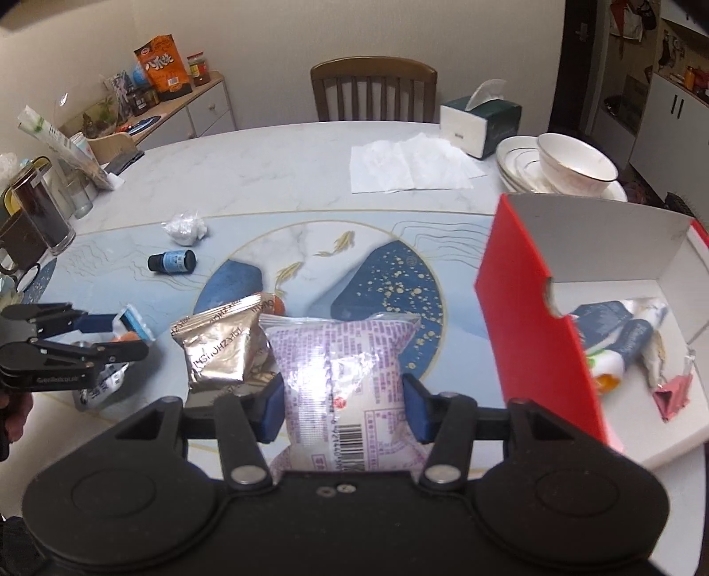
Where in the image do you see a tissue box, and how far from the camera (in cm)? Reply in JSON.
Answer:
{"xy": [479, 124], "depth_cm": 41.9}

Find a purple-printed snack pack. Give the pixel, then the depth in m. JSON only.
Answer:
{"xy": [341, 363], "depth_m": 0.133}

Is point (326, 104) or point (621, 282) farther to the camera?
point (326, 104)

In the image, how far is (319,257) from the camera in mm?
351

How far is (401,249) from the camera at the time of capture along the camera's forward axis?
1.145 feet

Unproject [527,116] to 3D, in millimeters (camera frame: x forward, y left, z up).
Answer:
(1024, -727, 750)

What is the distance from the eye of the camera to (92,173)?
1.655 feet

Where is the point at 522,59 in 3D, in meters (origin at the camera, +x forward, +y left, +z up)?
(0.837, -0.651, 0.901)

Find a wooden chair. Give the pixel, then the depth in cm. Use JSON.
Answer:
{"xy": [372, 89], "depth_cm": 104.3}

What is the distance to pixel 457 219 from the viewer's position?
1.230ft

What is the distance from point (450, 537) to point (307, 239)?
35.3 cm

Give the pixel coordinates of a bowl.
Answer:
(572,166)

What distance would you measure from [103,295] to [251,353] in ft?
0.91

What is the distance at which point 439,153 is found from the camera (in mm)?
466

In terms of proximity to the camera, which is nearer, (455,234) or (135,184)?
(455,234)

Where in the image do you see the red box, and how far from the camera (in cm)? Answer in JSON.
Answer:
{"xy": [527, 319], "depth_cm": 19.8}

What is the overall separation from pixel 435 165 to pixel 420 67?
72.9 cm

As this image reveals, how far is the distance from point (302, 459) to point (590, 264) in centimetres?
32.9

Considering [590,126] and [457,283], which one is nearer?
[457,283]

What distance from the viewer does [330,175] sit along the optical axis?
0.46 meters

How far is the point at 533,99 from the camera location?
95.7 centimetres

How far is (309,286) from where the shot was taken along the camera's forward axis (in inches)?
12.91
